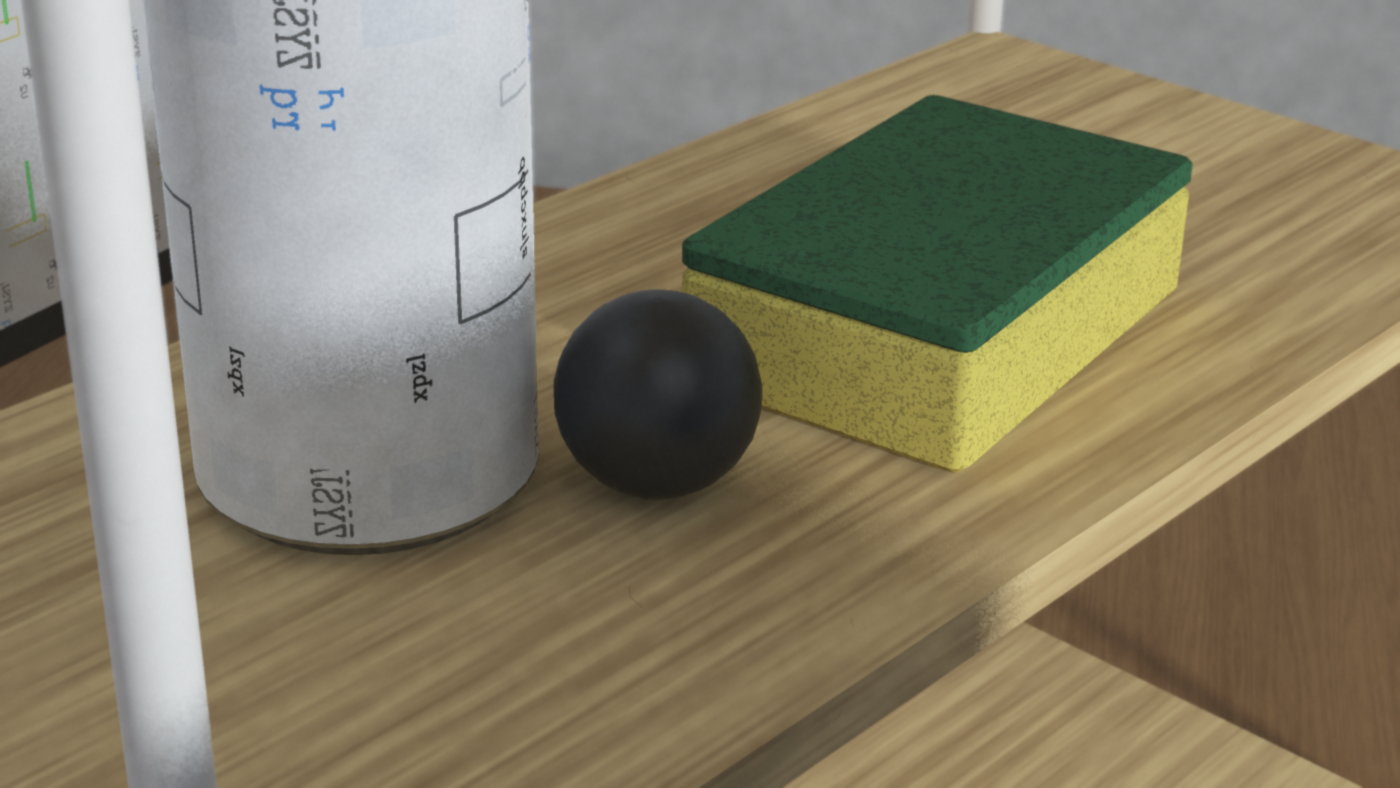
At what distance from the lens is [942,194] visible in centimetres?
47.5

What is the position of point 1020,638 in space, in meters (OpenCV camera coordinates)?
(0.106, 0.081, 0.736)

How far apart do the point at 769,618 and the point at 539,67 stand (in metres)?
2.291

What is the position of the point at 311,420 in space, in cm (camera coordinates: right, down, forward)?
(-6.8, 0.5, 39.1)

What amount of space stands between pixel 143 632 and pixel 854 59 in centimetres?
245.1

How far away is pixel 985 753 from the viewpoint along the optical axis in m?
0.682

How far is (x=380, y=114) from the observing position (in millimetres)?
365

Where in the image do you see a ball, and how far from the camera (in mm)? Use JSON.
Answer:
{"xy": [657, 394], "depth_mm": 403}

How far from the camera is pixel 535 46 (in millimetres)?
2622

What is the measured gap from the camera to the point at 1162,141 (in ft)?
1.942

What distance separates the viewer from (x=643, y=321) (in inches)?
16.07

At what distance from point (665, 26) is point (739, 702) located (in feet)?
7.543

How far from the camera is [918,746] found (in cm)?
68.4

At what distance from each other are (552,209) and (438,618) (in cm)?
17.8

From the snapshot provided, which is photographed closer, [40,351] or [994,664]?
[994,664]

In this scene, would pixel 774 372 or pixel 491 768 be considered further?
pixel 774 372

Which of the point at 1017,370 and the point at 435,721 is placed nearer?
the point at 435,721

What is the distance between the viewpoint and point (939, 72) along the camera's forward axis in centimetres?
63.6
